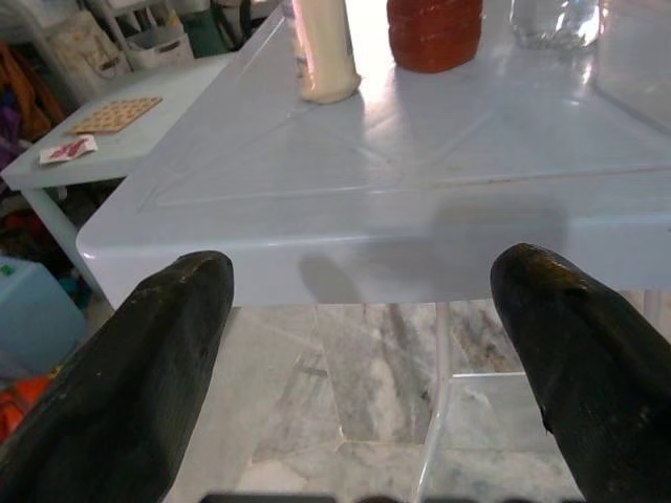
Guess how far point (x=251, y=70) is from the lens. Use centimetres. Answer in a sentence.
Point (x=251, y=70) has a depth from the camera of 37.0 cm.

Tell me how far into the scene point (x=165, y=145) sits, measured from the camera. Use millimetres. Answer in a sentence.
The distance from the camera to point (x=165, y=145) is 277 mm.

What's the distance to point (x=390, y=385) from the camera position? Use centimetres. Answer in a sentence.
The distance from the camera to point (x=390, y=385) is 89.2 cm.

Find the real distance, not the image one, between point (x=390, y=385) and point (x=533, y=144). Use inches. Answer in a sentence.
A string stretched from point (x=390, y=385) to point (x=533, y=144) would measure 30.1 in.

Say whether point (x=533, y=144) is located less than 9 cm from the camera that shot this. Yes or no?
No

